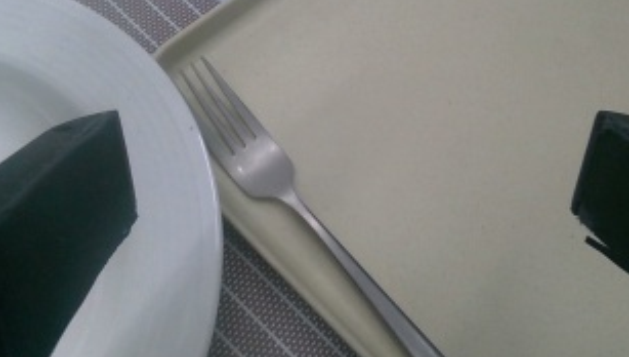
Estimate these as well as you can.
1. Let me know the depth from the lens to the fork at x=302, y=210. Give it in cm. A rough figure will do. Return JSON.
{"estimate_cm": 18}
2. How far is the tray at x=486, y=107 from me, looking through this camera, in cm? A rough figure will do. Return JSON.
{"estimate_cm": 20}
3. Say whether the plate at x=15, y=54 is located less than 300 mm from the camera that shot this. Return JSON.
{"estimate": true}
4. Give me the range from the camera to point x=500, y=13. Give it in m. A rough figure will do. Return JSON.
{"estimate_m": 0.22}
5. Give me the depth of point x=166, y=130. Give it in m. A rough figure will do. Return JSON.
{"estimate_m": 0.15}
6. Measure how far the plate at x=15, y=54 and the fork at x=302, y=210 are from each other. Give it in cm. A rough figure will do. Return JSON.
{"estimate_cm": 12}
